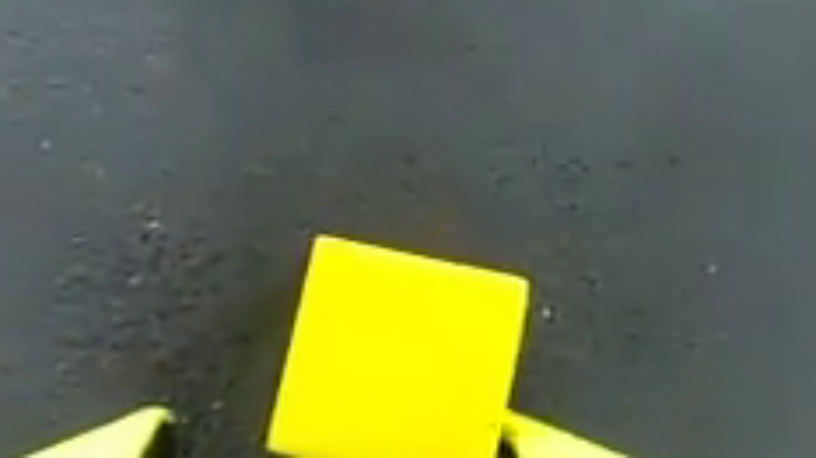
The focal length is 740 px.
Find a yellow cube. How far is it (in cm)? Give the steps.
Location: (408, 340)
Endpoints: (293, 343), (509, 388)
Size in pixels = sqrt((509 - 293)**2 + (388 - 343)**2) = 221 px
Real size ~ 3.0 cm
Distance from the camera = focal length * real size / size in pixels = 740 * 3.0 / 221 = 10.0 cm
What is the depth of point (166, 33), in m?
0.144
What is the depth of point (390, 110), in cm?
14.0
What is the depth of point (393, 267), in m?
0.100
